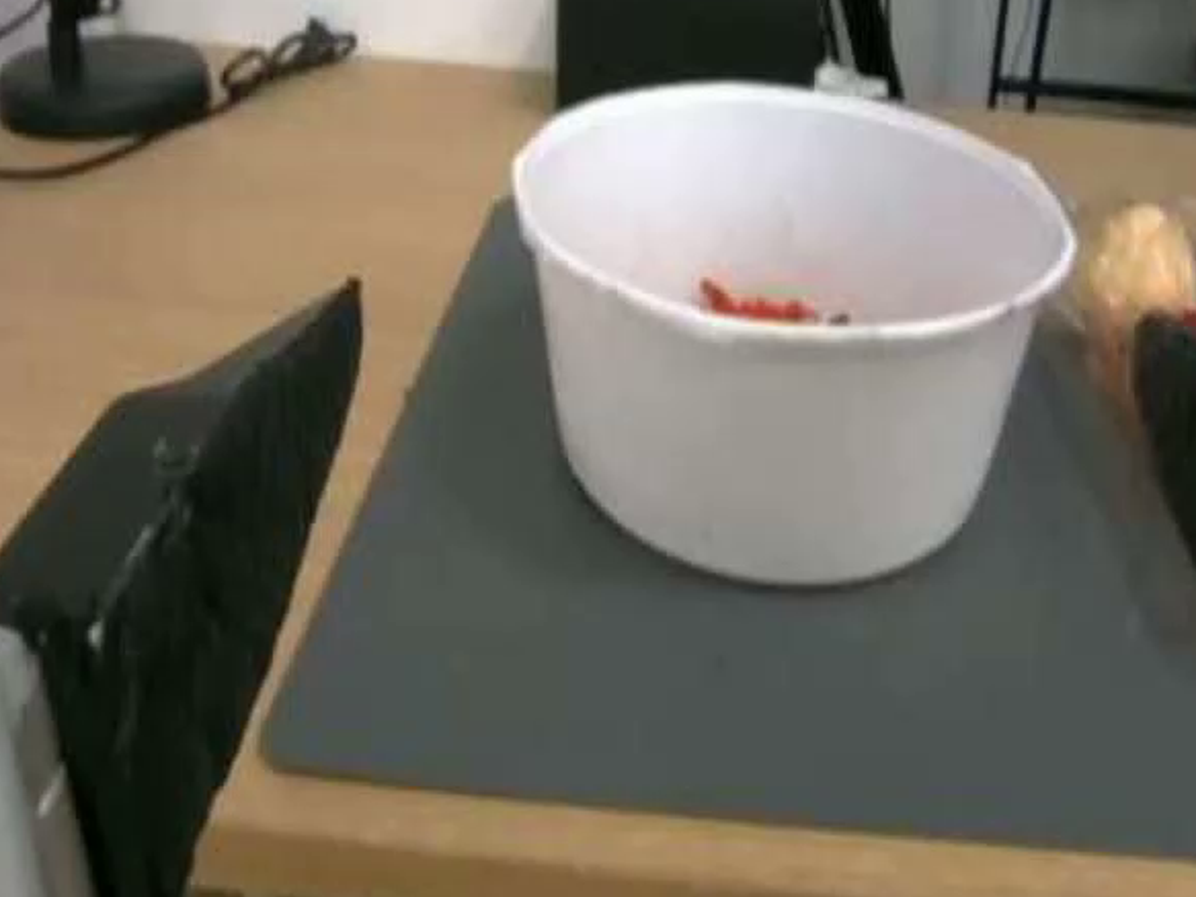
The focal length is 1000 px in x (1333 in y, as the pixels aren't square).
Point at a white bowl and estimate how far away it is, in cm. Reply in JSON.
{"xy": [772, 452], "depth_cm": 34.3}
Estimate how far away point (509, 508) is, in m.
0.41
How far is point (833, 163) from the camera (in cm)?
51.1
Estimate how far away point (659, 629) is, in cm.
36.0
